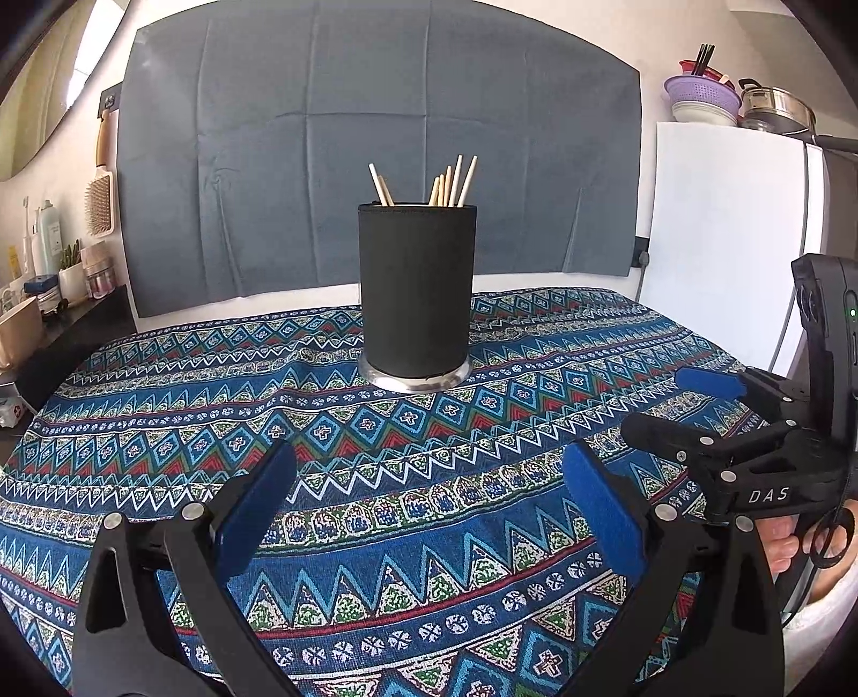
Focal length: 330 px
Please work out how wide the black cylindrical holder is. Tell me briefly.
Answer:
9.8cm, roughly.
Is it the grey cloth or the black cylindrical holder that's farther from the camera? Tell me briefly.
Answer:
The grey cloth is further.
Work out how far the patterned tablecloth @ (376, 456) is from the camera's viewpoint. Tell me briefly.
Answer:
23.0cm.
